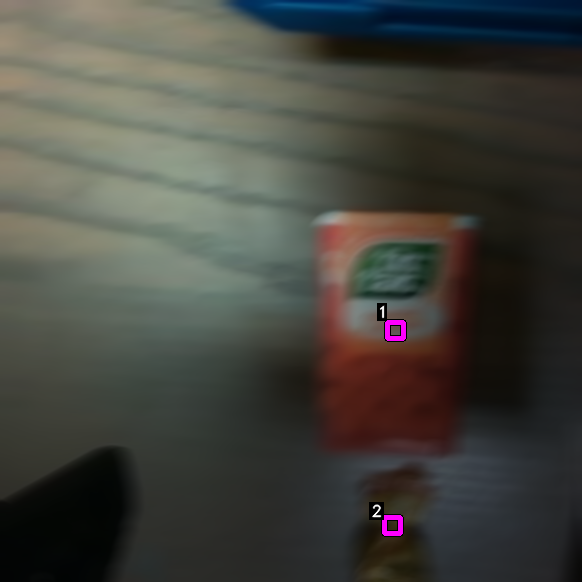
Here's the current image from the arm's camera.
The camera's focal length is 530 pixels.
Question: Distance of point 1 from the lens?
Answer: Approximately 13.3 cm

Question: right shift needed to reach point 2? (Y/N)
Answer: Y

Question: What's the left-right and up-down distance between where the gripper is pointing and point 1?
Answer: Right by 0.9 cm, then up by 0.7 cm

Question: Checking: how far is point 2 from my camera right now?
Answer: Approximately 15.2 cm

